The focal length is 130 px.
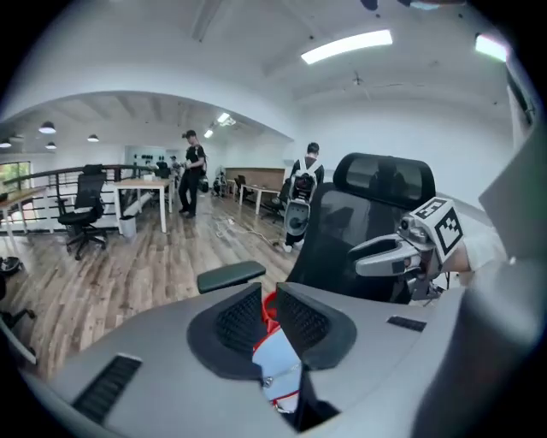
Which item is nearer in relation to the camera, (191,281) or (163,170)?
(191,281)

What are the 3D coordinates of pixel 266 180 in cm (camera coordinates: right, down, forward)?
(-21.9, -137.3, 445.6)

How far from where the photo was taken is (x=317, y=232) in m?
0.495

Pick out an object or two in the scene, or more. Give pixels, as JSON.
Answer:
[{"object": "bag", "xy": [278, 360]}]

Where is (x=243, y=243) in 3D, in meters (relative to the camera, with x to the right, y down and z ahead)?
(-0.462, 0.389, 1.990)

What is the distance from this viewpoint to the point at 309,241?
506 mm

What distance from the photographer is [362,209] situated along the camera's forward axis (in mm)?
417

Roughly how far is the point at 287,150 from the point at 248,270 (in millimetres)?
3814

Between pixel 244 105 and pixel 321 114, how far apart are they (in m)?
1.875

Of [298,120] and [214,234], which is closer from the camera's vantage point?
[214,234]

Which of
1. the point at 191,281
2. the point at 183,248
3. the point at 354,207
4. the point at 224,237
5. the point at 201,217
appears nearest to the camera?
the point at 354,207

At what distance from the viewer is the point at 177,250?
4.671 feet

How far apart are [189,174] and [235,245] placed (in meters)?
1.797

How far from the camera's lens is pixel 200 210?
3.165 meters

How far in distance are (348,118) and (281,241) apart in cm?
299.0

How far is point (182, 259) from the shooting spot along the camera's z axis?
129.6cm

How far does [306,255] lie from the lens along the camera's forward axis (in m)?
0.501

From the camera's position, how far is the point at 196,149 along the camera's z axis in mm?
2185
